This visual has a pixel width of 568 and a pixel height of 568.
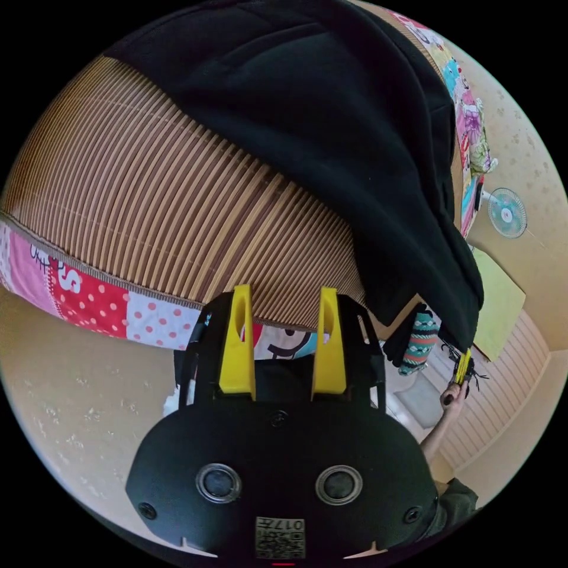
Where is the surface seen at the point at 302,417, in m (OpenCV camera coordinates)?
(0.005, 0.043, 0.047)

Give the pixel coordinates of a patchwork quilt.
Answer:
(88, 295)

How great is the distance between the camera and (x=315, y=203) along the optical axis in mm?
198

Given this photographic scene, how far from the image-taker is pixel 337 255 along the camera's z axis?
27.0 centimetres

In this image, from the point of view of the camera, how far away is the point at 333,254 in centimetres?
26.6

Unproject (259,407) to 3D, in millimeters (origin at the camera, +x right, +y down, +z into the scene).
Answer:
(-10, 42, 49)

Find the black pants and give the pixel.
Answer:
(331,118)

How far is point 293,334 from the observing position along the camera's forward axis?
0.328m

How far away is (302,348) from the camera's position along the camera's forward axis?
367mm

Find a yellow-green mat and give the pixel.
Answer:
(500, 290)

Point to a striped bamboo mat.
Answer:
[148,195]

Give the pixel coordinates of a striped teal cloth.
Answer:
(418, 345)

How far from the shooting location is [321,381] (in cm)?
6.5

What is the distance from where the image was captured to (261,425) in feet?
0.144

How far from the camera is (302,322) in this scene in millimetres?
322
